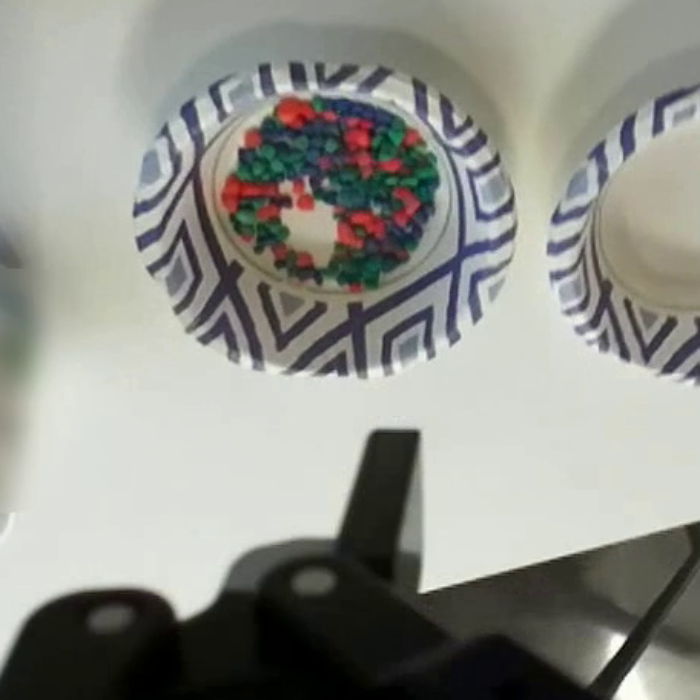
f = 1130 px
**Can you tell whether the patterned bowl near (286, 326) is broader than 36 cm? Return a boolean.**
false

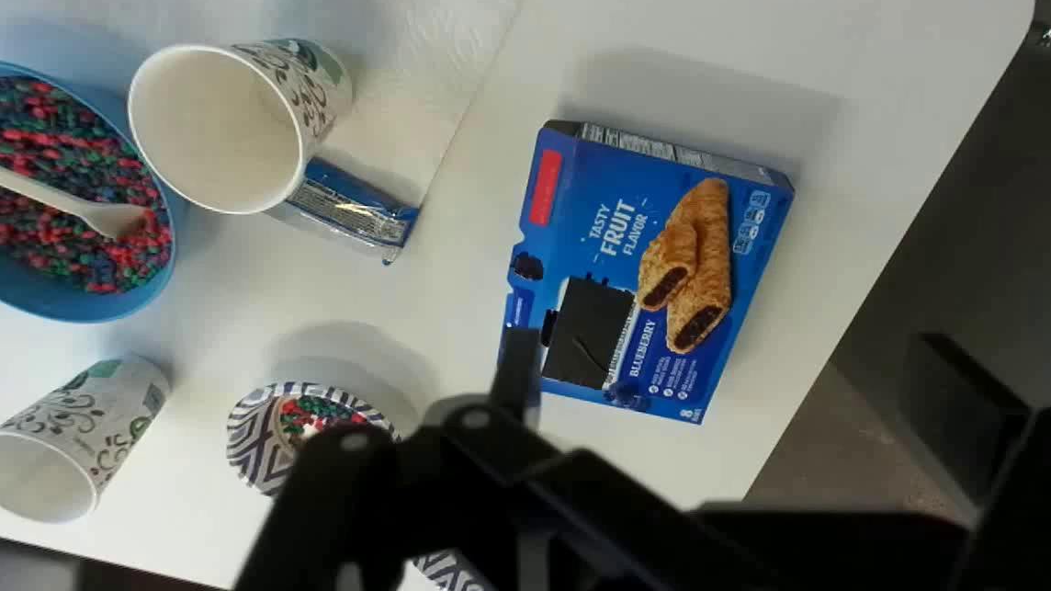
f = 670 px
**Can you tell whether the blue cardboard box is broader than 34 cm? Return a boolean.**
false

